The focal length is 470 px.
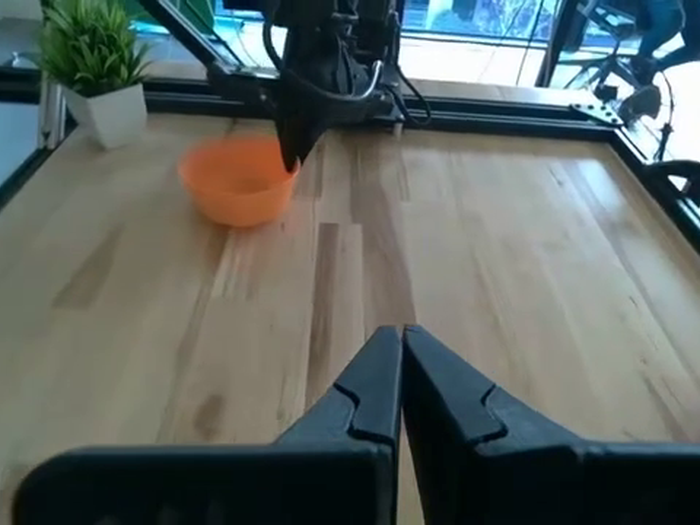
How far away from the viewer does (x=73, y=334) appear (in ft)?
1.198

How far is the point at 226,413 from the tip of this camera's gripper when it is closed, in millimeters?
253

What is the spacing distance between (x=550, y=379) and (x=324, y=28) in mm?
345

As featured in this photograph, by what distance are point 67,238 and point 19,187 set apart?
0.114 meters

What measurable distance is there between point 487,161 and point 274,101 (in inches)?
12.02

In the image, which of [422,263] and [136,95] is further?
[136,95]

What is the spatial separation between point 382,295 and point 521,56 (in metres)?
3.404

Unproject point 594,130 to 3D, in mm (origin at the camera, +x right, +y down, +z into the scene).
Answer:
(351, -189, 672)

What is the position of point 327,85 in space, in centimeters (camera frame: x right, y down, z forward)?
(-1.9, -15.1, 40.5)

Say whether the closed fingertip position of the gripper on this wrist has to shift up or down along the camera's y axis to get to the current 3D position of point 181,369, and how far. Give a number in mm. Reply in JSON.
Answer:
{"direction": "down", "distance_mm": 60}

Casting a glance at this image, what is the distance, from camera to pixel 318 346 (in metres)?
0.375

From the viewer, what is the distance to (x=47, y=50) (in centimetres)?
49.8

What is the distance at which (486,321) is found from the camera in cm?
40.7

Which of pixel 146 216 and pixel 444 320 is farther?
pixel 146 216

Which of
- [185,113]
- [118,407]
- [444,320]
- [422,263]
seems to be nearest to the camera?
[118,407]

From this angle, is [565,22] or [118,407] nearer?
[118,407]

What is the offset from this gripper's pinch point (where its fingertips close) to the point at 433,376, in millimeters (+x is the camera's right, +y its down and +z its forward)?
(1, 0, -31)

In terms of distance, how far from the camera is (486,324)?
40.6cm

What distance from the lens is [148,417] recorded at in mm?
320

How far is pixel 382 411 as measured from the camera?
0.066 m

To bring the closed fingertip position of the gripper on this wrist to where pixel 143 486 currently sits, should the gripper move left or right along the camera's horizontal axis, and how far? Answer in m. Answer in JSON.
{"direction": "left", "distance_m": 0.028}

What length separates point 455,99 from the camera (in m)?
0.712

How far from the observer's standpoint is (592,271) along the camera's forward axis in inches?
18.34

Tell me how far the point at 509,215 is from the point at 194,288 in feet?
1.122

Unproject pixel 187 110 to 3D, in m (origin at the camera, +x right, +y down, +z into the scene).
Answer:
(-0.220, -0.206, 0.645)

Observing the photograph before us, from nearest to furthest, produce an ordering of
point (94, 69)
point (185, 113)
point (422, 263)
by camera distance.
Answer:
point (422, 263) → point (94, 69) → point (185, 113)

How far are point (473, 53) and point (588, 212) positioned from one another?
3.111m
